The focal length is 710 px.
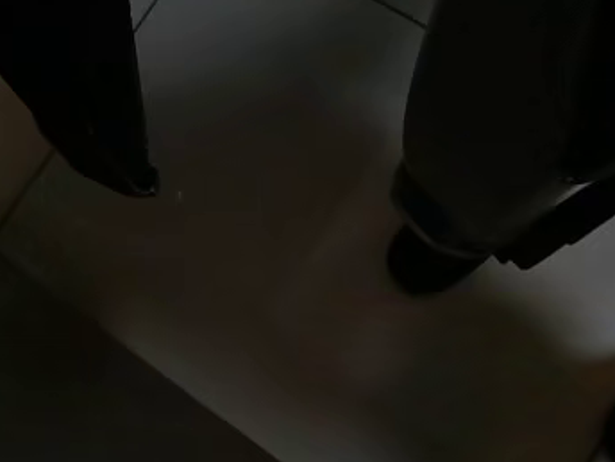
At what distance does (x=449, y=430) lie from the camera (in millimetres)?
571

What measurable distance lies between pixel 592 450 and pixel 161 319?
376 mm

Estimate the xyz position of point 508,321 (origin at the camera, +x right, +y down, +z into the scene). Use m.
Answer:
(0.164, 0.074, 0.579)

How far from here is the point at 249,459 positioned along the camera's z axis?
486 mm

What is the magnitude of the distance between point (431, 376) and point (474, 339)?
0.154 ft

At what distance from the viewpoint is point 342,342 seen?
598 mm

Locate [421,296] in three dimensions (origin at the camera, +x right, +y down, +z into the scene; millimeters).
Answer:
(95, 55, 594)

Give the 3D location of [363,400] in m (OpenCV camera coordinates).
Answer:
(0.047, 0.142, 0.587)

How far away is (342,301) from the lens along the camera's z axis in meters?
0.604

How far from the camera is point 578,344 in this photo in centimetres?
56.7

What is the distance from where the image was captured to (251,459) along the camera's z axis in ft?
1.607

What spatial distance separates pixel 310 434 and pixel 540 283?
0.228 m

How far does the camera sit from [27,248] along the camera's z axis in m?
0.671

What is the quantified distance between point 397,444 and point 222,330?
17.9 cm

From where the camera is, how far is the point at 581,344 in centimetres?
56.7

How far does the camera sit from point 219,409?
60.4cm
